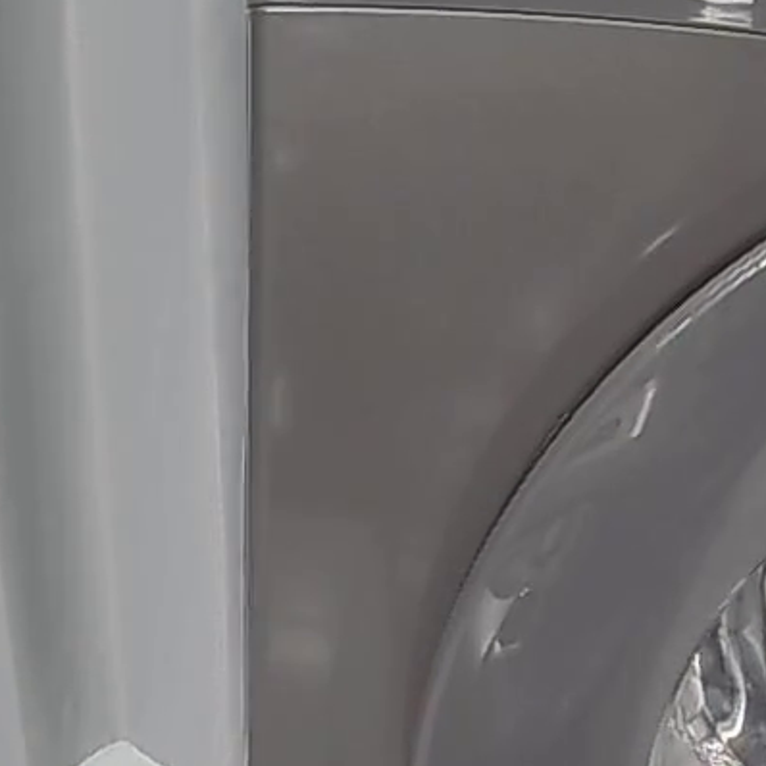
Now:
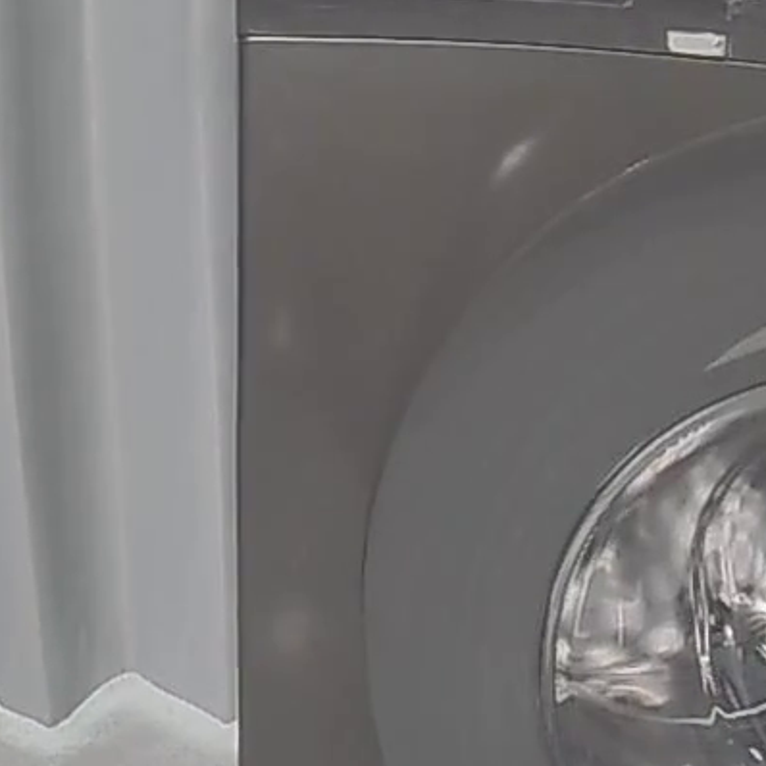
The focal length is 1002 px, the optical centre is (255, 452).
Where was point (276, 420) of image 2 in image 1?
[299, 540]
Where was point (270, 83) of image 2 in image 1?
[296, 71]
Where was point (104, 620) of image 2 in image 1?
[92, 686]
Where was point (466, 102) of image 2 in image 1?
[573, 103]
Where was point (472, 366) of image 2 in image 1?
[579, 478]
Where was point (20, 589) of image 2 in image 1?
out of view
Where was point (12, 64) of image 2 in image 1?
out of view
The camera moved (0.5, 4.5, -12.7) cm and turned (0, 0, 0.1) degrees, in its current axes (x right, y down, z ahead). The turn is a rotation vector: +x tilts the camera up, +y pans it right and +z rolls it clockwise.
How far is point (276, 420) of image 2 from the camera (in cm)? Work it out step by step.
Same point in image 1: (299, 540)
Lens distortion: small
Without the rotation = (299, 540) rotated by (0, 0, -0.1) degrees = (299, 540)
Shift in y = 540 - 420 = 120 px
Pixels from centre = 540 - 452 = 88 px
Depth = (focal length * move down - pixels from centre * move ahead) / shift = (1002 * 4.5 - 88 * (-12.7)) / 120 = (4509 - (-1117.6)) / 120 = 5626.6 / 120 = 46.9 cm
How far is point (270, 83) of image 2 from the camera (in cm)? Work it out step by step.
Same point in image 1: (296, 71)
Lens distortion: too large to triangulate
Depth ≈ 41.6 cm
